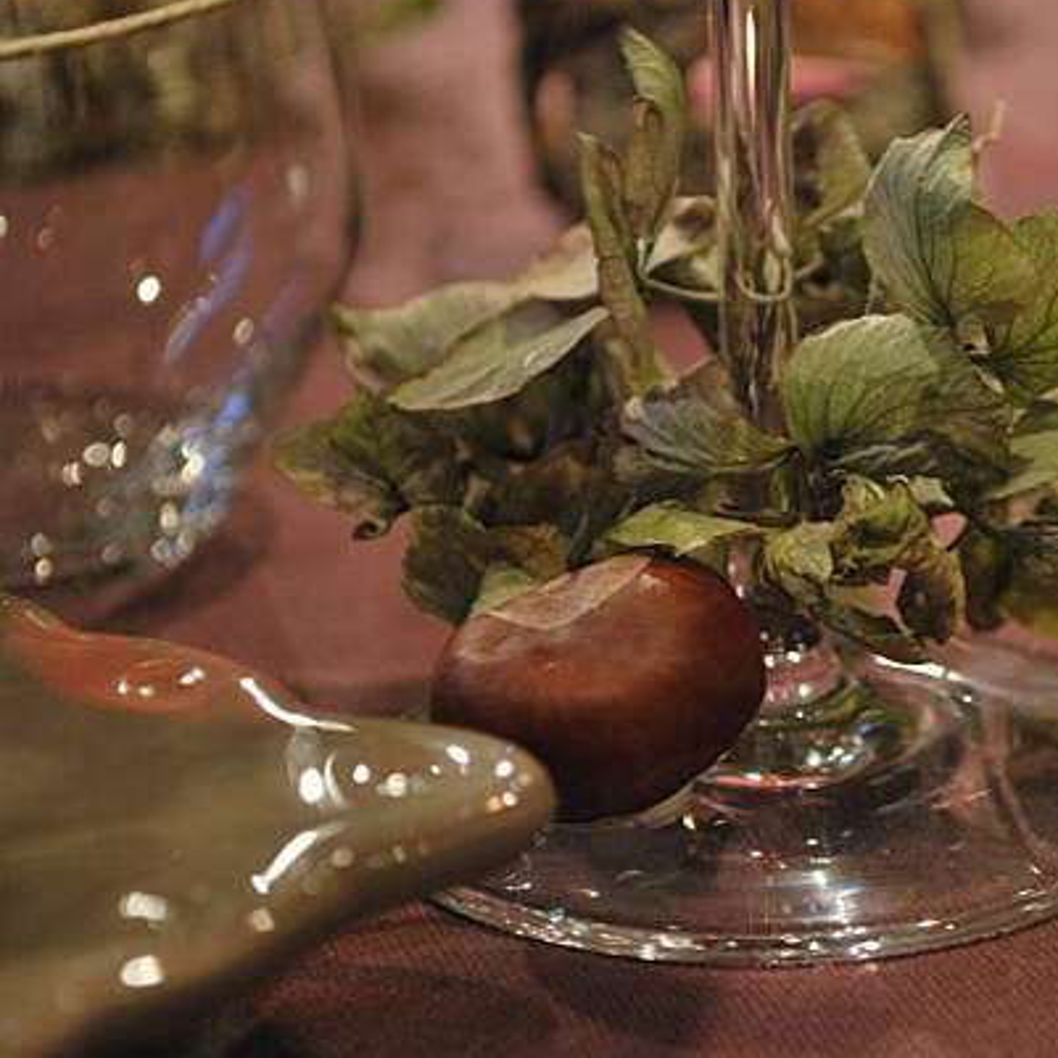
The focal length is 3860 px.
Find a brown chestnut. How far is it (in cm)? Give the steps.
Pixel: (610, 679)
Endpoints: (434, 695), (763, 668)
Span in the image = √((763 − 434)² + (695 − 668)²) = 330 px
Actual span ≈ 2.8 cm
Depth = focal length × actual span / span in the image = 3860 × 2.8 / 330 = 32.8 cm
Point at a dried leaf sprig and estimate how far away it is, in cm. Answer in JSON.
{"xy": [864, 428], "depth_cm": 33.9}
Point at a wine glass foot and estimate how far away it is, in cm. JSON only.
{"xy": [877, 829], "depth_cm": 35.6}
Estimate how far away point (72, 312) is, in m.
0.424
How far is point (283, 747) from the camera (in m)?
0.317
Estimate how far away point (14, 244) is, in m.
0.420
